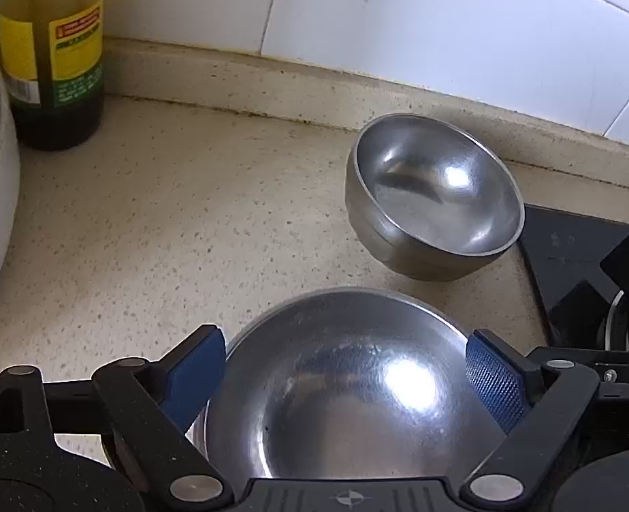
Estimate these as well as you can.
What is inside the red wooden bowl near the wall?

The bowl is silver metal, and it is empty.

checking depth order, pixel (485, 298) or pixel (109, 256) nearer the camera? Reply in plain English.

Of pixel (485, 298) and pixel (109, 256), nearest the camera position is pixel (109, 256).

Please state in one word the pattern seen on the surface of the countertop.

Speckled

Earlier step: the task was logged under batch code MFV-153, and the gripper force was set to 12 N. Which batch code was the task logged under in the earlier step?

The task was logged under batch code MFV-153.

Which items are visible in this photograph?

Two metal bowls, a dark bottle with a label, a countertop, a tiled wall, part of a black stovetop and a black gripper are visible.

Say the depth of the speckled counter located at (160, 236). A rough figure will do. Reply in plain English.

The estimated depth of the speckled counter located at (160, 236) from the camera is 294 mm.

